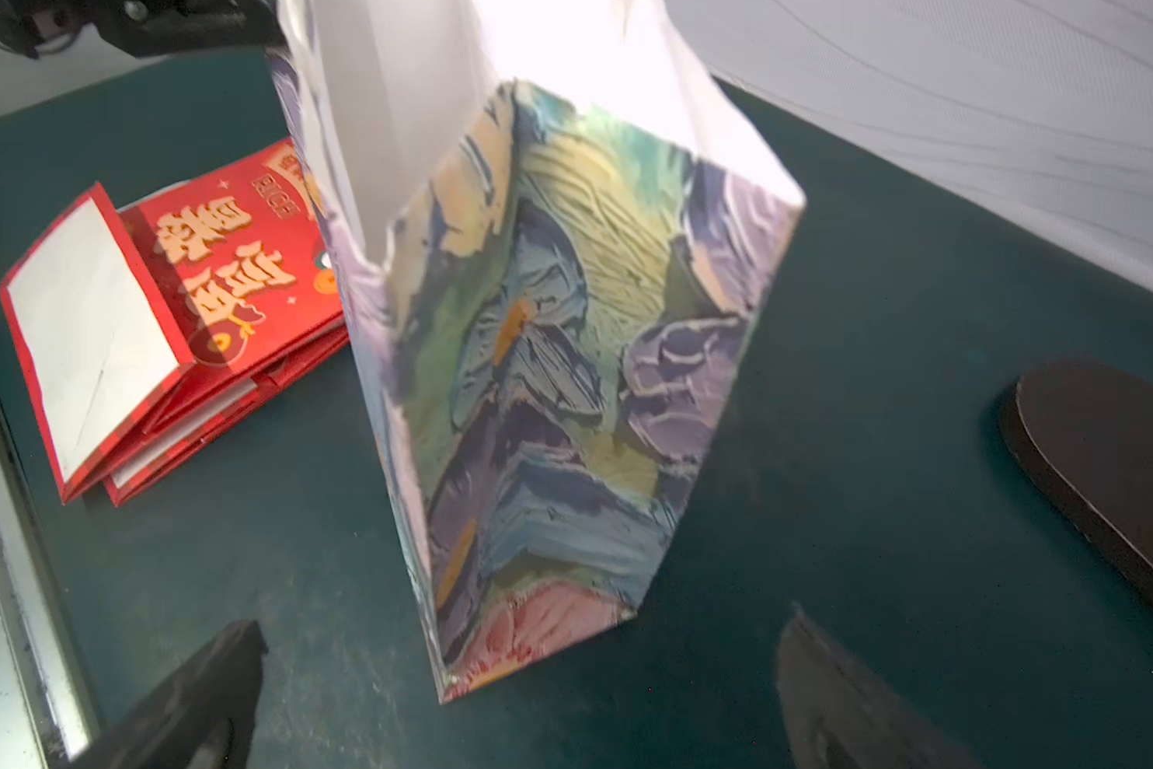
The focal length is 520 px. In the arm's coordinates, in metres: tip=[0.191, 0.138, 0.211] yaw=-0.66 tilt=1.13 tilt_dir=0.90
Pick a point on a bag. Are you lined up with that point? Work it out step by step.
Bag: at (560, 209)
Going straight down, the gripper lands at: (507, 742)
Gap right in the picture ≈ 0.007 m
Gap up in the picture ≈ 0.068 m
Picture right, in the arm's axes = (cos(yaw), sin(yaw)) = (cos(-0.66), sin(-0.66)) = (0.790, -0.613)
Picture up, in the arm's axes = (-sin(yaw), cos(yaw)) = (0.613, 0.790)
Move = gap right × picture right + gap up × picture up = 0.007 × (0.790, -0.613) + 0.068 × (0.613, 0.790) = (0.047, 0.049) m
Target = tip + move = (0.191, 0.138) + (0.047, 0.049) = (0.238, 0.187) m
Length of the move = √(0.047² + 0.049²) = 0.068 m
Lined up (within 0.02 m)? 0.068 ≥ 0.02, so no
